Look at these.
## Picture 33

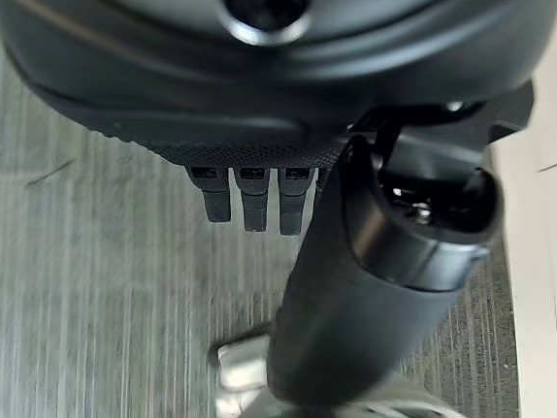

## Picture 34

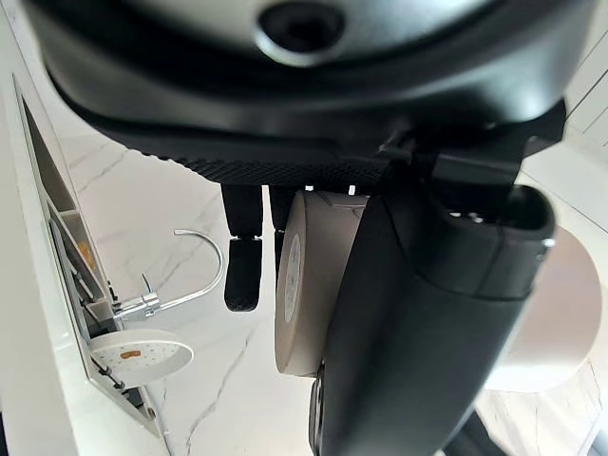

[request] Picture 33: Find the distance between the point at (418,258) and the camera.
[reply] I'd say 2.4 inches.
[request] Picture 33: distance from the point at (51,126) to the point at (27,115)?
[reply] That's roughly 1.9 inches.
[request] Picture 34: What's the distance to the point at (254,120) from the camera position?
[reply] That's 2.3 inches.
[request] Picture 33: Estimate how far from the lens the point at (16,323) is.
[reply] It's 21.1 inches away.
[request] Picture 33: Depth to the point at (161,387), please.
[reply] Maybe 21.6 inches.
